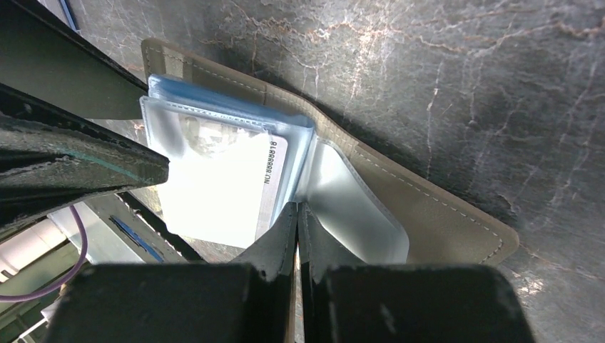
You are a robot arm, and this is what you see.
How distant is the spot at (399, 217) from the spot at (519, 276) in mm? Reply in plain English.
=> The distance is about 44 mm.
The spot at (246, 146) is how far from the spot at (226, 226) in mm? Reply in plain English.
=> It's about 57 mm.
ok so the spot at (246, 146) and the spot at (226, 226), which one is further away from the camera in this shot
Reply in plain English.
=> Probably the spot at (226, 226).
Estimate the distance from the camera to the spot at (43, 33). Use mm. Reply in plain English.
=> I'd say 102 mm.
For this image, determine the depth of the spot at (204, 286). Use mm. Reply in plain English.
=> I'd say 32 mm.
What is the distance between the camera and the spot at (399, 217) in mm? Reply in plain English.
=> Maybe 114 mm.
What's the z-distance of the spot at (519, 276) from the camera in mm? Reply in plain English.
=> Estimated at 104 mm.
